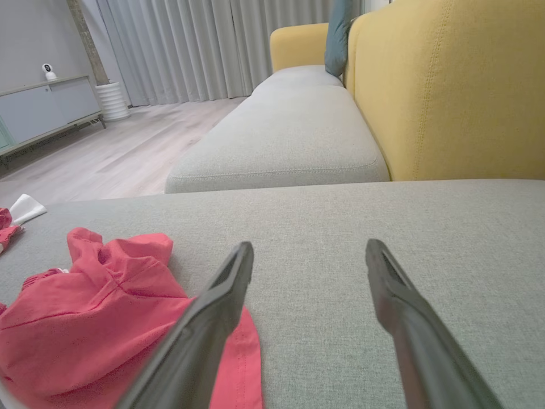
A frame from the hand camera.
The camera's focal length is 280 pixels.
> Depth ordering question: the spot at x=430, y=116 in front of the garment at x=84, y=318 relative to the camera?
No
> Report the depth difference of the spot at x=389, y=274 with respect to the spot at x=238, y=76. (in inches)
About -142.9 inches
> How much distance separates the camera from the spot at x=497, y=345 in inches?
About 7.4 inches
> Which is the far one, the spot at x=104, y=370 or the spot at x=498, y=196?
The spot at x=498, y=196
